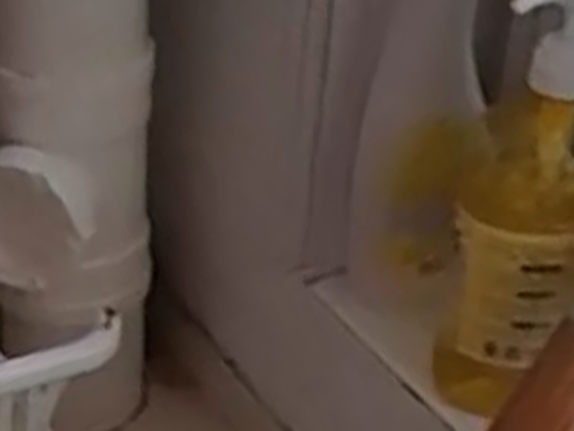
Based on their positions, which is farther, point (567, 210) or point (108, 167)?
point (108, 167)

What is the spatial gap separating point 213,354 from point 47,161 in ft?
0.83

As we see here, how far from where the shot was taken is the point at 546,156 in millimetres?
706

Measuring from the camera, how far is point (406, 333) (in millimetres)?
838

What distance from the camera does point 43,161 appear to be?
2.661ft

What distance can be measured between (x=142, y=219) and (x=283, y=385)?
0.617ft

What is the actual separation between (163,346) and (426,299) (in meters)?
0.27

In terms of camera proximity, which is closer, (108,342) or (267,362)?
(108,342)

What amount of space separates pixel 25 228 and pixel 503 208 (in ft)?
0.97

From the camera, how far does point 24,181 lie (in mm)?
766

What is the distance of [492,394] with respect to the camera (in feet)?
2.51

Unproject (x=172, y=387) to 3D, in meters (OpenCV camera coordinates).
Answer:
(-0.093, 0.139, 1.015)

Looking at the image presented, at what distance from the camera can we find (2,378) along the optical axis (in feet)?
2.43

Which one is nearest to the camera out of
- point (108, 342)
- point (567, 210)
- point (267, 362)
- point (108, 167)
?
point (567, 210)

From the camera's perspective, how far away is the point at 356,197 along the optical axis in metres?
0.82

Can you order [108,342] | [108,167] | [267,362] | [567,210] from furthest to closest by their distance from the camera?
[267,362], [108,167], [108,342], [567,210]

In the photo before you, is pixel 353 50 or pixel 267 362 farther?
pixel 267 362

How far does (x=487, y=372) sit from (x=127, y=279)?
285 millimetres

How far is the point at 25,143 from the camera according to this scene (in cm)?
84.3

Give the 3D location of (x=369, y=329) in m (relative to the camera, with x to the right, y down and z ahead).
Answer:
(0.055, 0.077, 0.855)

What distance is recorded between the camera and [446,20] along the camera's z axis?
2.444 feet

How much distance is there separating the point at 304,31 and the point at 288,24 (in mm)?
19

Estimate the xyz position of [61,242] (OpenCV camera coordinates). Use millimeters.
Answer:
(-148, 18, 813)
